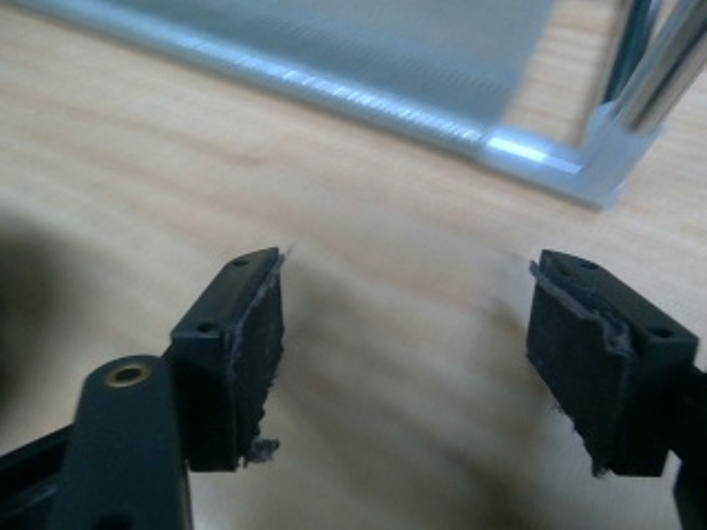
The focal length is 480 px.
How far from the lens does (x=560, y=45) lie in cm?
16.9

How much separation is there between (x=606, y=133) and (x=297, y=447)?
0.113 meters

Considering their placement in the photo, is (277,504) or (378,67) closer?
(277,504)

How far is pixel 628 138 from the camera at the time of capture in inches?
4.81

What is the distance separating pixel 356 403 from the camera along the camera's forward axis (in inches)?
4.76

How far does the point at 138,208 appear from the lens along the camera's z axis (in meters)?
0.150

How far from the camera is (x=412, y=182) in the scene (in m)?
0.149

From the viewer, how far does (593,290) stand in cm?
8.1

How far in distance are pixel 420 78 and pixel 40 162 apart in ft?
0.426

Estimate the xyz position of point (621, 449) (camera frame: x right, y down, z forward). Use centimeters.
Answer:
(4.1, 2.8, 7.2)

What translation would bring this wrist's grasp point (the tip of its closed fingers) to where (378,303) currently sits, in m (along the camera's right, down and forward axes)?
(-0.003, 0.004, 0.020)

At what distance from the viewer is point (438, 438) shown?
117mm

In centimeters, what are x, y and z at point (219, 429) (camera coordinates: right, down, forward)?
(-2.0, 2.5, 7.3)

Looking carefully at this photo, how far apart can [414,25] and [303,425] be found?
14.3 cm

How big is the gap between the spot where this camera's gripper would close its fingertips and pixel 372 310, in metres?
0.021

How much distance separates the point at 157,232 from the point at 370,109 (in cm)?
7.7

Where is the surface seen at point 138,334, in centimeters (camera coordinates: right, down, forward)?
(-5.9, 1.9, 13.2)

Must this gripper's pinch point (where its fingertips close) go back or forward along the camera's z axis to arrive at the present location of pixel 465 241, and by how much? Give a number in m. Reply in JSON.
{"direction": "forward", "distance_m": 0.027}

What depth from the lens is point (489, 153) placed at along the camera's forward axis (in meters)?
0.146

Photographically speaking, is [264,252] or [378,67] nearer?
[264,252]

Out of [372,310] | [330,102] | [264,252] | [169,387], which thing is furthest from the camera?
[330,102]

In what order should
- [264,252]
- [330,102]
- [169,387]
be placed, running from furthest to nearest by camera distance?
[330,102] → [264,252] → [169,387]

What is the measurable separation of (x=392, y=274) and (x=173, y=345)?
0.251 ft

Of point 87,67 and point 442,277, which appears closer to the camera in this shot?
point 442,277

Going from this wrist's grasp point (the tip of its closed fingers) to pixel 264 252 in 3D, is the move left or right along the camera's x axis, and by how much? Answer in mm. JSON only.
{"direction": "left", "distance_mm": 28}

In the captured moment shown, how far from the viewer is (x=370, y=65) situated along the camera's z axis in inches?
6.51

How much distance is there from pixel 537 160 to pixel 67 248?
0.143 meters
